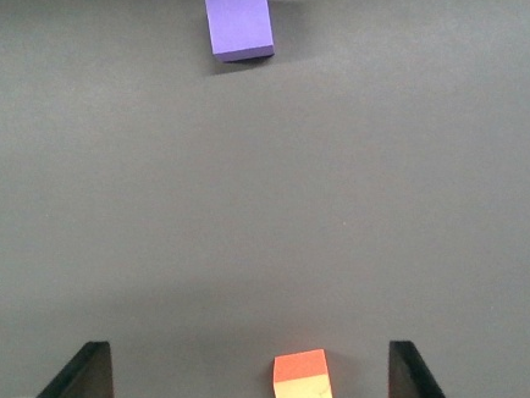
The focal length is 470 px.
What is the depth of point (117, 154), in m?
0.555
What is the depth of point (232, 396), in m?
0.589
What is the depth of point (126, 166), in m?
0.556
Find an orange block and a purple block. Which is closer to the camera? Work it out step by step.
Orange block: pixel (304, 390), depth ≈ 52.5 cm
Purple block: pixel (239, 21), depth ≈ 47.4 cm
Depths: 47.4 < 52.5
Answer: purple block
